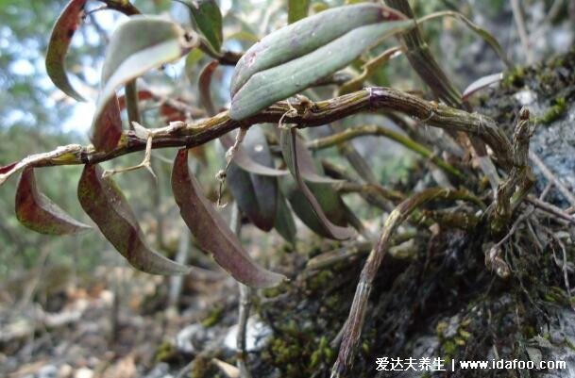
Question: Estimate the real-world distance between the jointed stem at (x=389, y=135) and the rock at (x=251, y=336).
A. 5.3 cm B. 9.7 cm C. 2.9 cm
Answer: B

